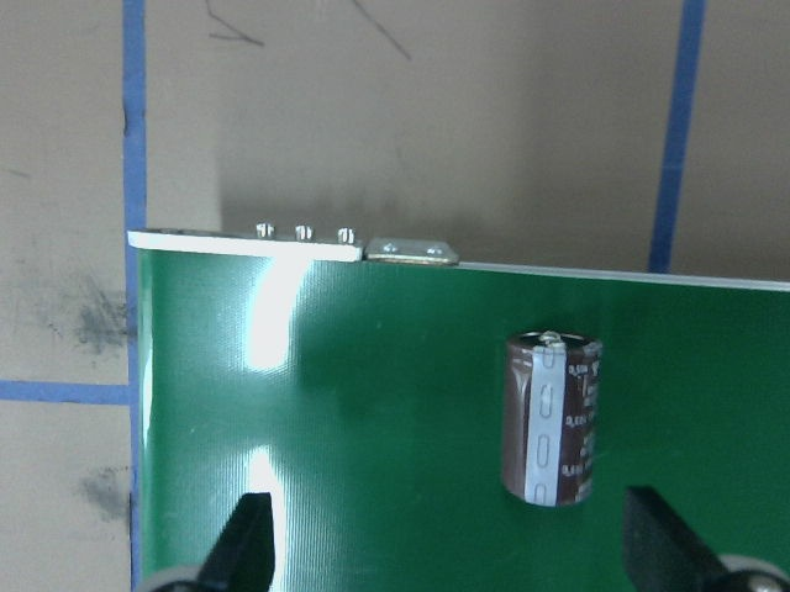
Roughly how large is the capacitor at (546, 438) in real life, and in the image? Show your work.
True size ~ 6.1 cm
Opposite edges: (541, 504), (555, 332)
Apparent size = sqrt((555 - 541)**2 + (504 - 332)**2) = 173 px
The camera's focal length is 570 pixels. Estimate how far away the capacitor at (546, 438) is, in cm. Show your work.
Distance = focal length * true size / apparent size = 570 * 6.1 / 173 = 20.1 cm
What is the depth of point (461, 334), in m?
0.203
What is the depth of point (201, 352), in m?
0.203
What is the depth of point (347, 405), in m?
0.207
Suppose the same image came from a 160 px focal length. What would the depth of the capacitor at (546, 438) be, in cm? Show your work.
Distance = focal length * true size / apparent size = 160 * 6.1 / 173 = 5.6 cm
